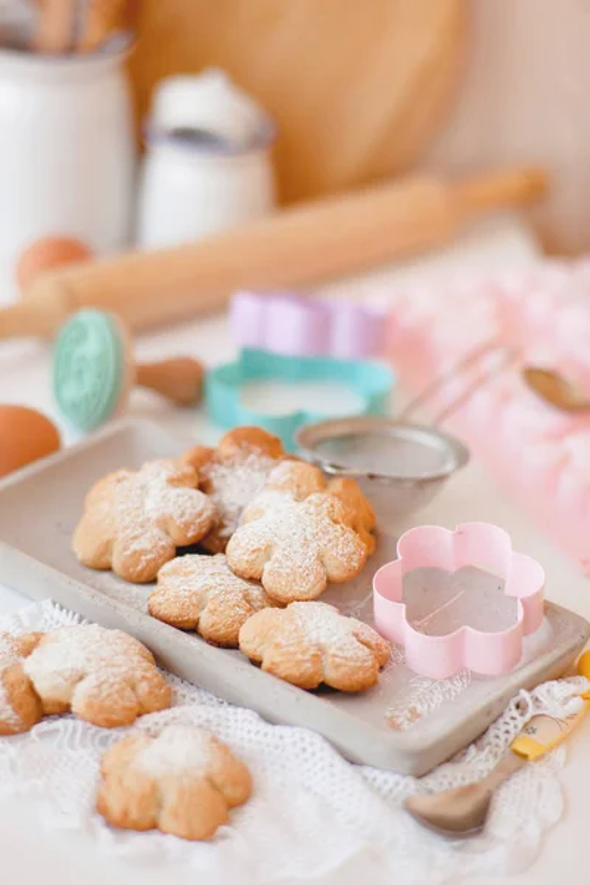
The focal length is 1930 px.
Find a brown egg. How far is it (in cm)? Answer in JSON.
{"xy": [49, 257], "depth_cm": 110.2}
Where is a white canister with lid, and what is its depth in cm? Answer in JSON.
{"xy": [204, 161], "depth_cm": 114.2}
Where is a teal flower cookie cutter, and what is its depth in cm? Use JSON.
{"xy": [292, 373], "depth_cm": 100.2}
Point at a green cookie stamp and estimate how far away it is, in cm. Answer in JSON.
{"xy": [89, 369], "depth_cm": 95.3}
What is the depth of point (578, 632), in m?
0.776
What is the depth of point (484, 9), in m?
1.217
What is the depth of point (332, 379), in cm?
100.1
